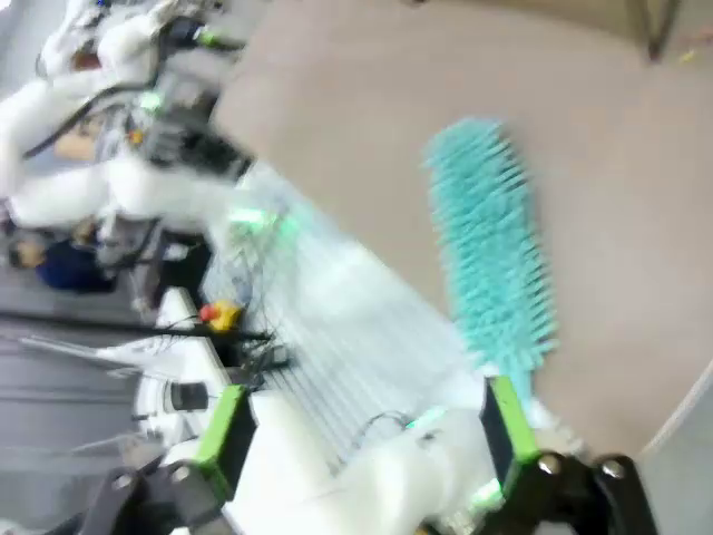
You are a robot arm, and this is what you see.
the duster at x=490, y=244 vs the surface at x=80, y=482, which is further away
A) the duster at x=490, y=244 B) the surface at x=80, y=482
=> B
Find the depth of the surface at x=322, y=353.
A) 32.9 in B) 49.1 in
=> A
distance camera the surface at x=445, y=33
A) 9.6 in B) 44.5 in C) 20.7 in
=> C
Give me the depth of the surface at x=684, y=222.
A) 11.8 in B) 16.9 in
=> A
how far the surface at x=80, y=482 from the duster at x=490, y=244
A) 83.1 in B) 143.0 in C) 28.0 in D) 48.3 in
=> B
